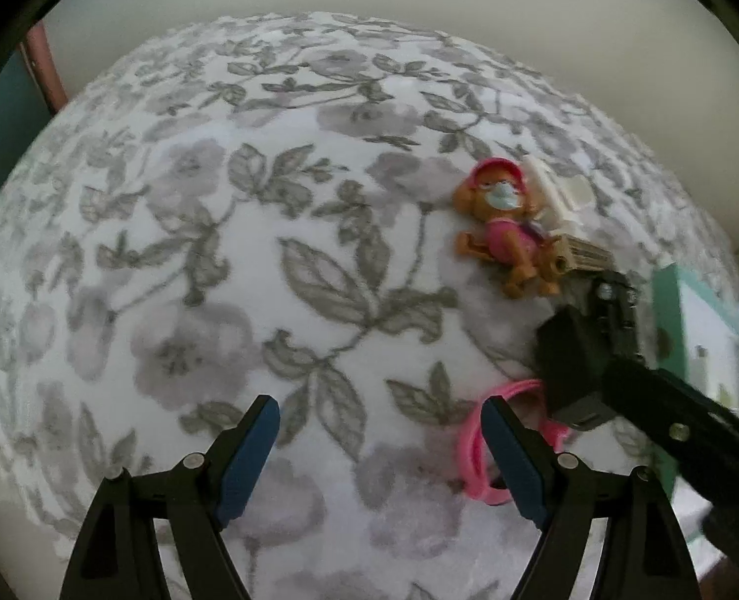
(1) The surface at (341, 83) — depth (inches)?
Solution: 8
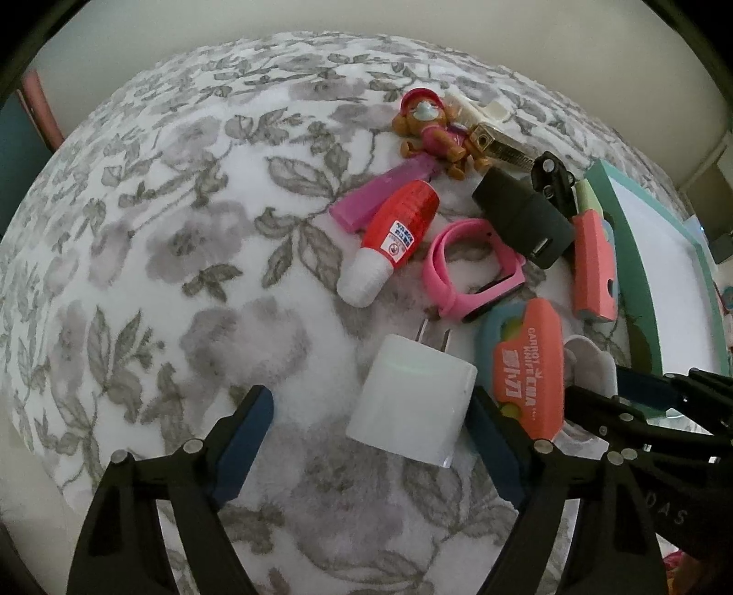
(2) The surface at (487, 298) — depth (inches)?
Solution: 5
